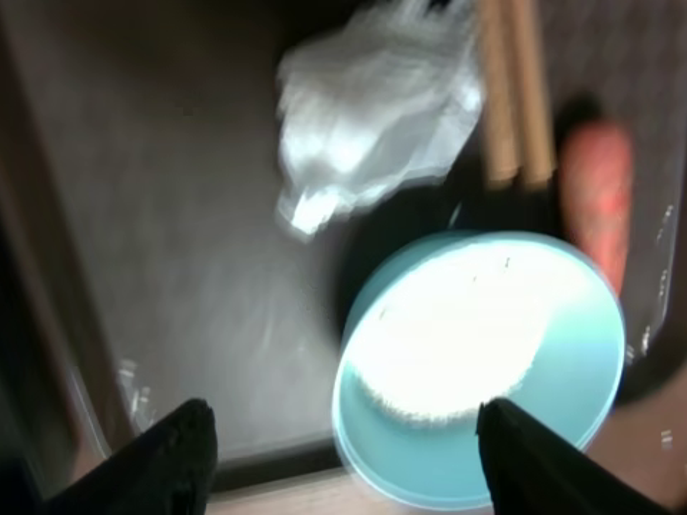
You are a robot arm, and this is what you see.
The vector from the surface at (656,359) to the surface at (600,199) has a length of 5 in.
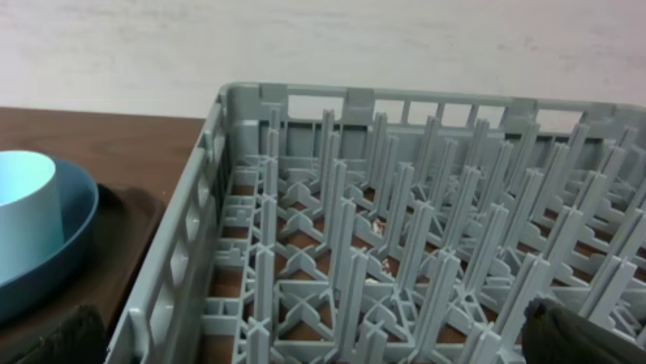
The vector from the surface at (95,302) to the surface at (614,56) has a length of 26 in.
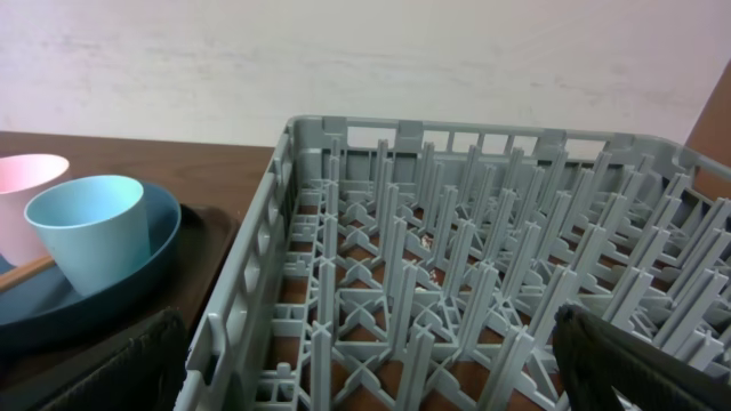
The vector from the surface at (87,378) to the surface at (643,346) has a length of 4 in.
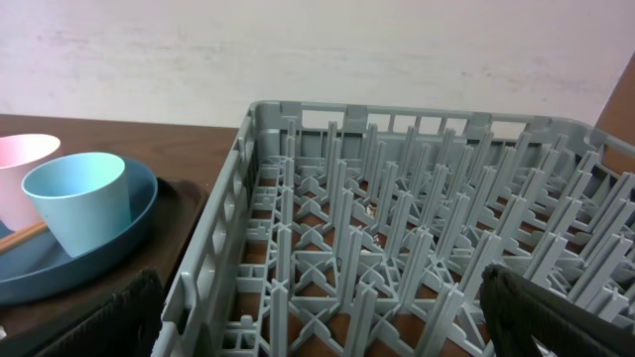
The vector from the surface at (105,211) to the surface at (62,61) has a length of 17 in.
